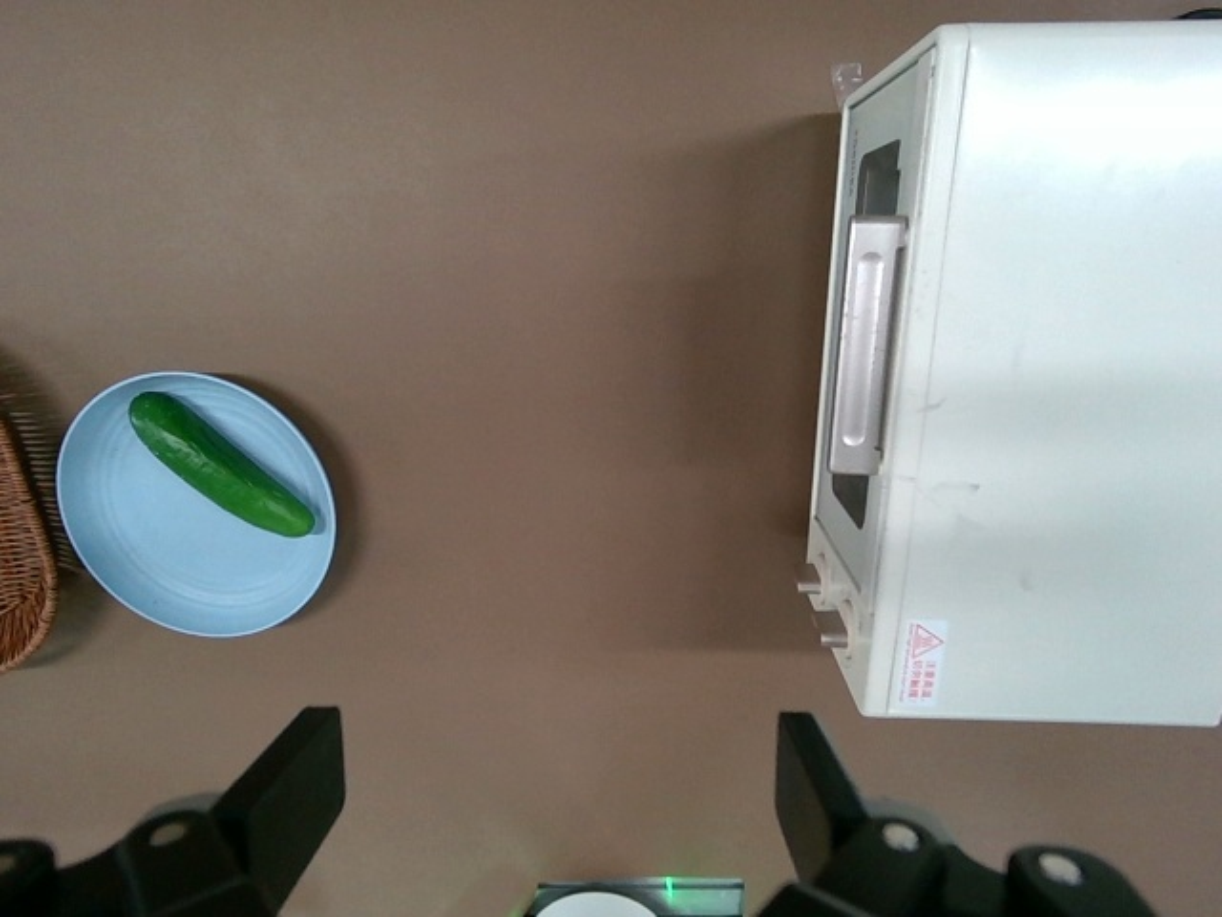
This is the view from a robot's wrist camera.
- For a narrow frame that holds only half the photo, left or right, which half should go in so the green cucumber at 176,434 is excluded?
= right
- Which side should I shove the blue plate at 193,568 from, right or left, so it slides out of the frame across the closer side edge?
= right
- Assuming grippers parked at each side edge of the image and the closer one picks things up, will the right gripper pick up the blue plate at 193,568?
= no
